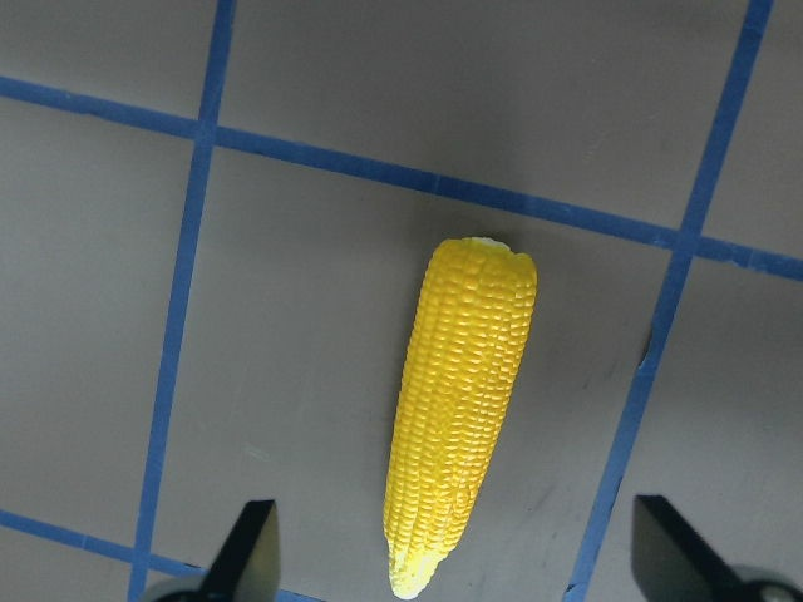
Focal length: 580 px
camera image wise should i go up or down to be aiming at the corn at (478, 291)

In the wrist camera frame, the gripper points at the corn by going up.

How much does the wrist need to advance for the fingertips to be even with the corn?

Only counting the approach direction, the corn is forward of the fingertip plane by 8.3 cm.

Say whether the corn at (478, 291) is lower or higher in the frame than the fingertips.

The corn at (478, 291) is higher in the frame.

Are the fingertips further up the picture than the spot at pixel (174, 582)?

Yes.

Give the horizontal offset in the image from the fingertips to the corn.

The left/right displacement of the corn relative to the tool tip is 1.8 cm to the right.

